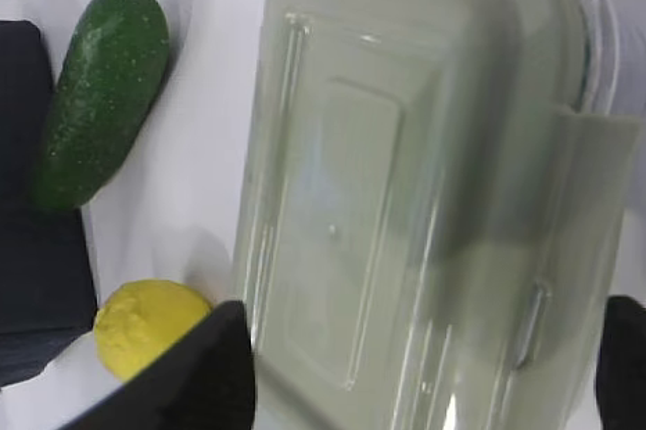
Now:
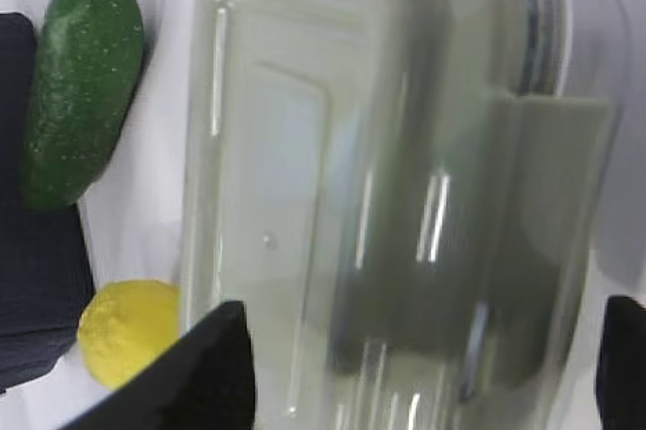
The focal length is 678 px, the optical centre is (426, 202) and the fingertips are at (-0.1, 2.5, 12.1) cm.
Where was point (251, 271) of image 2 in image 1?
[315, 256]
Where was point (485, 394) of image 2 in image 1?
[534, 362]
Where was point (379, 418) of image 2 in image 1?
[440, 385]
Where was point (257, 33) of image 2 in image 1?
[331, 53]
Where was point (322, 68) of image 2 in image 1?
[397, 85]
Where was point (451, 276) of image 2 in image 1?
[512, 260]
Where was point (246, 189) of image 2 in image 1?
[312, 186]
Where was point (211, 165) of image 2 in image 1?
[276, 166]
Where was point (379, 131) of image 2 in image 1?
[453, 139]
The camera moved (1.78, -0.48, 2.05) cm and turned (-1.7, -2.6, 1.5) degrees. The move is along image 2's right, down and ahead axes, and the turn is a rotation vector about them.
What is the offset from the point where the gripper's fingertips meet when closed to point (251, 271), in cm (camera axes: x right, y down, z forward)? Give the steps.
Same point in image 1: (315, 256)
Lens distortion: small
With the camera's turn undone = (315, 256) rotated by (1.7, 2.6, -1.5) degrees = (348, 238)
Shift in x = 348 - 251 = 97 px
Pixels from centre = 348 - 426 = -78 px
Depth = (focal length * move right - pixels from centre * move ahead) / shift = (678 * 1.78 - (-78) * 2.05) / 97 = (1206.84 - (-159.9)) / 97 = 1366.74 / 97 = 14.1 cm
Right of the camera = (x - centre x) * depth / focal length = (251 - 426) * 14.1 / 678 = -3.6 cm
Down from the camera = (y - centre y) * depth / focal length = (271 - 202) * 14.1 / 678 = 1.4 cm
From the fingertips = (right, down, depth) - fingertips = (-3.6, 1.4, 14.1) - (-0.1, 2.5, 12.1) = (-3.5, -1.1, 2.0) cm
Between the fingers? no
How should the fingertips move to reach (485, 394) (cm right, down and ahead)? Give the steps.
Same point in image 1: (534, 362)
Lens distortion: small
With the camera's turn undone = (534, 362) rotated by (1.7, 2.6, -1.5) degrees = (569, 339)
Shift in x = 569 - 485 = 84 px
Pixels from centre = 569 - 426 = 143 px
Depth = (focal length * move right - pixels from centre * move ahead) / shift = (678 * 1.78 - 143 * 2.05) / 84 = (1206.84 - 293.15) / 84 = 913.69 / 84 = 10.9 cm
Right of the camera = (x - centre x) * depth / focal length = (485 - 426) * 10.9 / 678 = 0.9 cm
Down from the camera = (y - centre y) * depth / focal length = (394 - 202) * 10.9 / 678 = 3.1 cm
From the fingertips = (right, down, depth) - fingertips = (0.9, 3.1, 10.9) - (-0.1, 2.5, 12.1) = (1.0, 0.6, -1.2) cm
Between the fingers? yes
